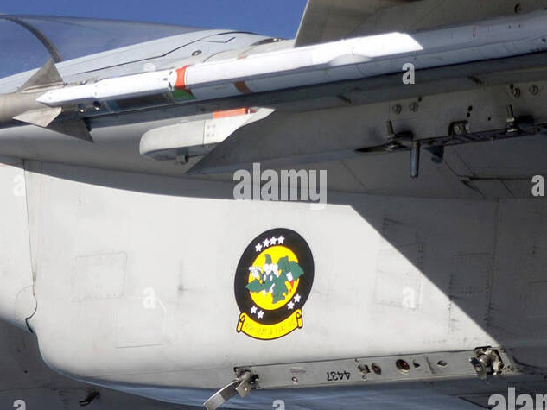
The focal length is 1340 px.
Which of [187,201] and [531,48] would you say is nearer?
[531,48]

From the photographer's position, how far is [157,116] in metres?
6.03

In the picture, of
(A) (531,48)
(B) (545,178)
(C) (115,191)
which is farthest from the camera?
(C) (115,191)

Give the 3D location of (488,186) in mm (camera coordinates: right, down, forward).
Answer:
(1034, -87, 6427)

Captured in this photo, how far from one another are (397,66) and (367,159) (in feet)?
5.06

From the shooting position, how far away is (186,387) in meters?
7.20

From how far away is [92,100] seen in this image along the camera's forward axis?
20.0ft

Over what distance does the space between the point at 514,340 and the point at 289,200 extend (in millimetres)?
1418

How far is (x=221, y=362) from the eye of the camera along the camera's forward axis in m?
7.03

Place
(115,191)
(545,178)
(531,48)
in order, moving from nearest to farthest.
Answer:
(531,48) < (545,178) < (115,191)

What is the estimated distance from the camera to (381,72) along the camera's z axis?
5312mm

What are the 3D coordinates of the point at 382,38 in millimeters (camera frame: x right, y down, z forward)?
(425, -650, 5228)

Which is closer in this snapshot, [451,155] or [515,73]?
[515,73]

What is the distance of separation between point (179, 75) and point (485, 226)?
5.71ft

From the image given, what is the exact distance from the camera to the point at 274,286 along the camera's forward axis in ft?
22.8

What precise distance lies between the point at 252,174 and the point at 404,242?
2.90ft

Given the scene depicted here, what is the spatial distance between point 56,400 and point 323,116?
3.46m

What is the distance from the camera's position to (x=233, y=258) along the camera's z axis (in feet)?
23.1

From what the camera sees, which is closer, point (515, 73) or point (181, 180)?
point (515, 73)

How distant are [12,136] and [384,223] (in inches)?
92.0

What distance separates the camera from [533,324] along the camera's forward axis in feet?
20.6

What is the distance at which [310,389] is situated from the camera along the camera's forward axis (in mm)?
6855

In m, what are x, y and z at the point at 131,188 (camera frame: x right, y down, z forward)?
(-0.80, -0.09, 7.53)
